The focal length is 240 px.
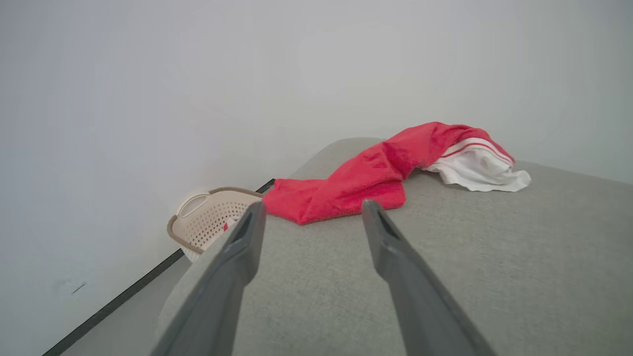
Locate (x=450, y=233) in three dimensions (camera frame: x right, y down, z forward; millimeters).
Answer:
(157, 73, 279)

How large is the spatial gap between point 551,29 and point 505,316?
1.701 feet

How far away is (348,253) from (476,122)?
0.477 m

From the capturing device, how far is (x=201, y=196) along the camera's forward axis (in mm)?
830

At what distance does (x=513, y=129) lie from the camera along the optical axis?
0.520m

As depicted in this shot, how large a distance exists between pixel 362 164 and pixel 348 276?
0.156 m

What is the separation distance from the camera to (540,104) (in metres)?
0.478

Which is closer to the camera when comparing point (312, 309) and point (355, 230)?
point (312, 309)

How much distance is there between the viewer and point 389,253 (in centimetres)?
7.8

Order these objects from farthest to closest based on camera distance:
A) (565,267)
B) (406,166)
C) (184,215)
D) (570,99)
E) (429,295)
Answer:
1. (184,215)
2. (570,99)
3. (406,166)
4. (565,267)
5. (429,295)

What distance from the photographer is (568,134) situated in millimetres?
476

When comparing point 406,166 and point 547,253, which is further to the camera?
point 406,166

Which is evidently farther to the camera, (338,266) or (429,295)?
(338,266)

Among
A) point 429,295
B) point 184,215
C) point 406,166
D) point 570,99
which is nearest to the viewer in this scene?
point 429,295

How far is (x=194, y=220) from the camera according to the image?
774mm

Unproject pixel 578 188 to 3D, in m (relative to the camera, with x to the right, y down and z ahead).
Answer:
(0.386, 0.026, 0.337)

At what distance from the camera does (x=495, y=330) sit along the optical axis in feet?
0.636

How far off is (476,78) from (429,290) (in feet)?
1.942

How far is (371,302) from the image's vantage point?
225mm

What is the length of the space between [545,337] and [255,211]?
0.845 ft

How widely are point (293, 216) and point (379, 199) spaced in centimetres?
11.8

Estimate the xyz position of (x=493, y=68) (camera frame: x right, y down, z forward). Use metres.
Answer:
(0.368, -0.210, 0.489)

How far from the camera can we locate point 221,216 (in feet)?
2.735
